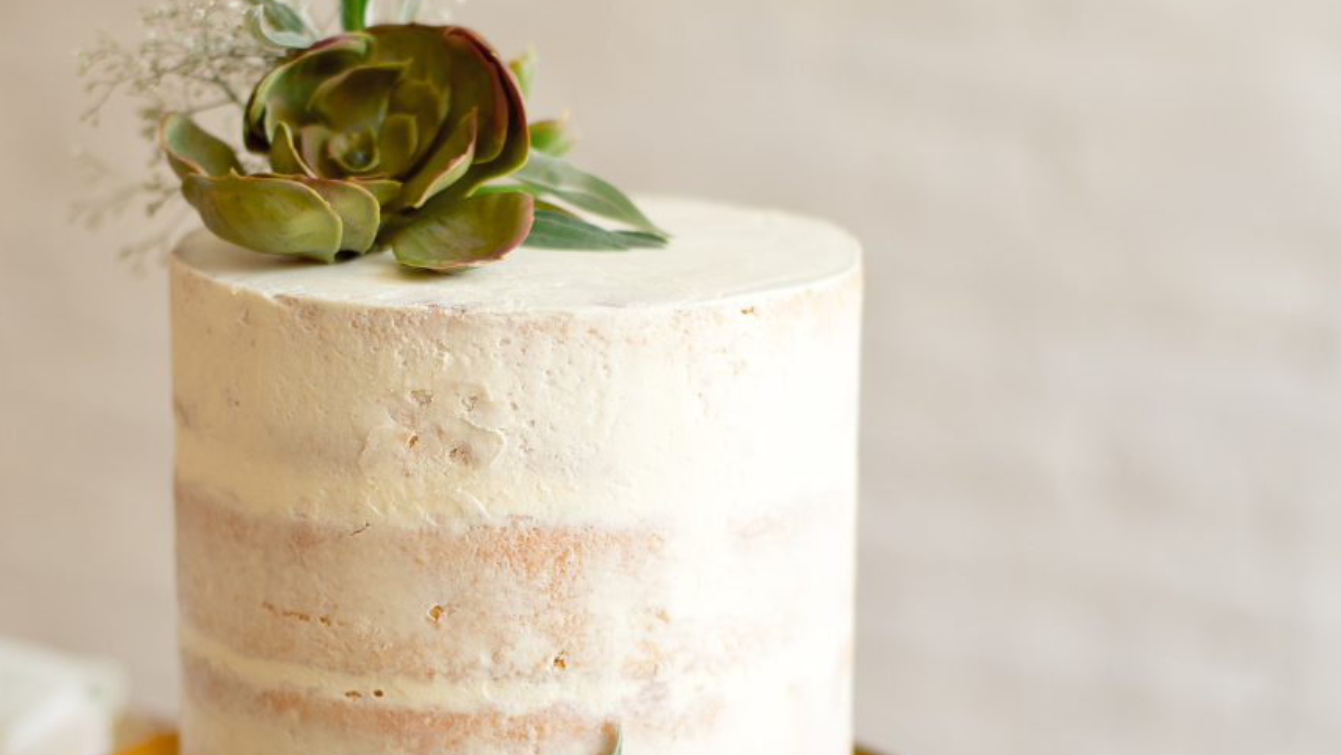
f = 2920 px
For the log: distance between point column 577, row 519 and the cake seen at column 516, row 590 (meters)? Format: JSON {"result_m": 0.021}
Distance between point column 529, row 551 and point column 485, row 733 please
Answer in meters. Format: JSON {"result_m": 0.043}
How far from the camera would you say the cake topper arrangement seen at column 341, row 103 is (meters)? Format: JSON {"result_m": 0.671}
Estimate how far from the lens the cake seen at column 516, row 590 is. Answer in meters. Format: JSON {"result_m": 0.640}
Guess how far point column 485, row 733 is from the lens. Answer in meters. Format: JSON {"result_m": 0.648}
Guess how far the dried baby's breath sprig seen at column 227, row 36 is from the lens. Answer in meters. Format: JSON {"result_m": 0.701}
